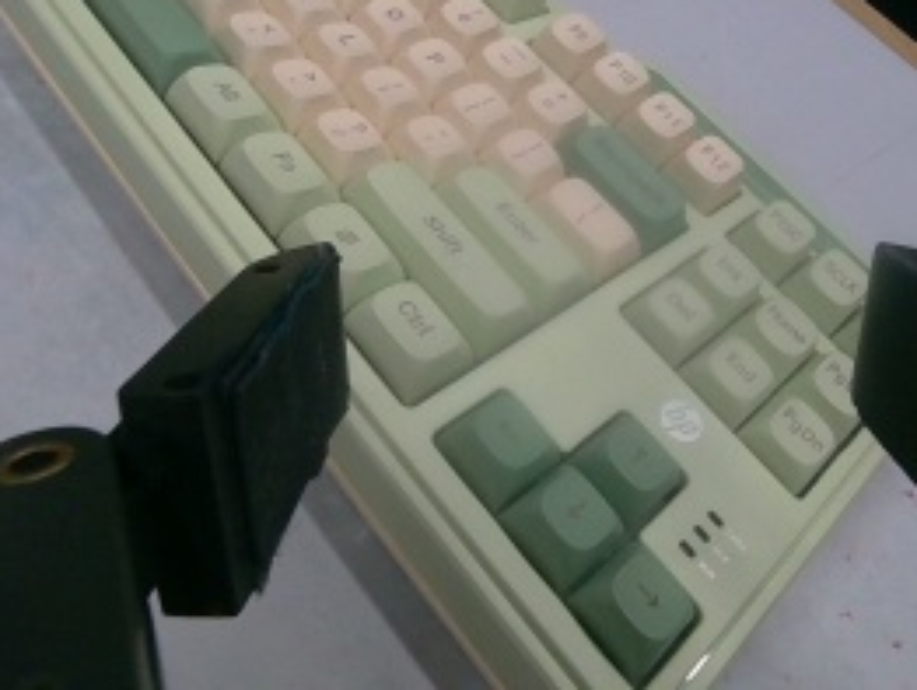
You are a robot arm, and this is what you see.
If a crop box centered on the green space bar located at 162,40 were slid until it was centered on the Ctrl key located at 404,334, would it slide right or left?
right
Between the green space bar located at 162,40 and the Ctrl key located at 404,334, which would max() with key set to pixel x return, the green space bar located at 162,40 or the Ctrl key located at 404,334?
the Ctrl key
